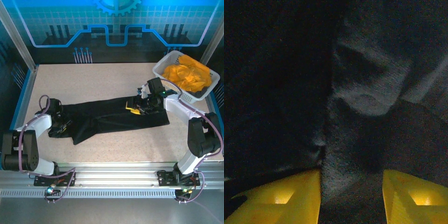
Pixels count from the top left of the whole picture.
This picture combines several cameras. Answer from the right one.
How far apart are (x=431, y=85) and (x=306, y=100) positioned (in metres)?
0.06

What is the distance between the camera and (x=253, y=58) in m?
0.08

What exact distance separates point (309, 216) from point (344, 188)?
0.03m

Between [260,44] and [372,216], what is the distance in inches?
4.48

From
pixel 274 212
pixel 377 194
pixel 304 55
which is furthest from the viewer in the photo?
pixel 377 194

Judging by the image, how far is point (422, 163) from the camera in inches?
4.19

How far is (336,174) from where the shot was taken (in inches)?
3.60

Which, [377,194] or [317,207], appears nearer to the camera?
[317,207]

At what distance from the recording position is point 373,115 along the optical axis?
9.1 cm

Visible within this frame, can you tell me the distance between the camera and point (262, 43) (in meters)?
0.08

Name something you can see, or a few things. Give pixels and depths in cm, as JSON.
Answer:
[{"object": "black cloth", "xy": [354, 93], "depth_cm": 8.2}]

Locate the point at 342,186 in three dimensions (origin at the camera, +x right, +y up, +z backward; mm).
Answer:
(3, -39, -94)

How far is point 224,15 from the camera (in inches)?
2.82

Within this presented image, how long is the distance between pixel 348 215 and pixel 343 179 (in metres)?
0.03

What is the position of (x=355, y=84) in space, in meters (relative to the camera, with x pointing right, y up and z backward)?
(0.009, 0.012, -0.080)

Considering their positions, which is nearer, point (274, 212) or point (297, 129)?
point (274, 212)

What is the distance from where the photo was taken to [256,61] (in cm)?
7.8

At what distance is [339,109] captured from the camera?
0.08m
